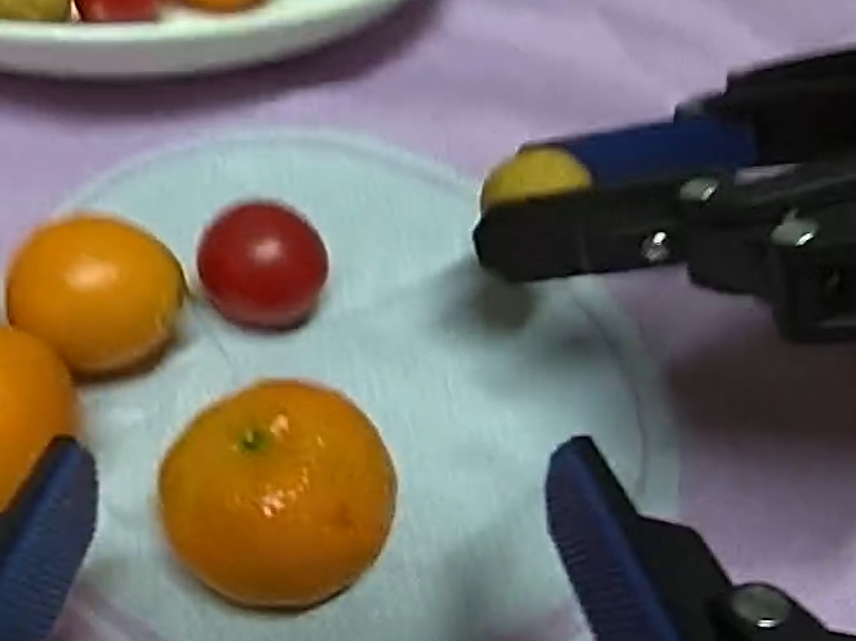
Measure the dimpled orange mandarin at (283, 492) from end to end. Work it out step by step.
True size ≈ 4.2 cm
Endpoints: (184, 567), (373, 425)
Apparent size = √((373 − 184)² + (567 − 425)²) = 236 px
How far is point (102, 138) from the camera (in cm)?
22.4
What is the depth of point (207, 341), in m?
0.183
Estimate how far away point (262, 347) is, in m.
0.184
